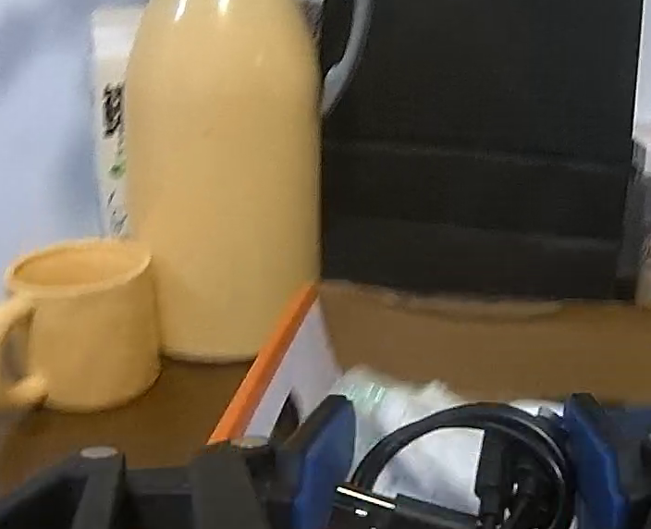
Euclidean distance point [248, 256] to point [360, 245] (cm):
15.4
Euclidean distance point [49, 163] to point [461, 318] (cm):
58.2
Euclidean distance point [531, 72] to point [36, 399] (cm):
42.1
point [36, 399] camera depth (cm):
38.9
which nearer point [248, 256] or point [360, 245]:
point [248, 256]
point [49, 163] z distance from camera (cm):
77.2
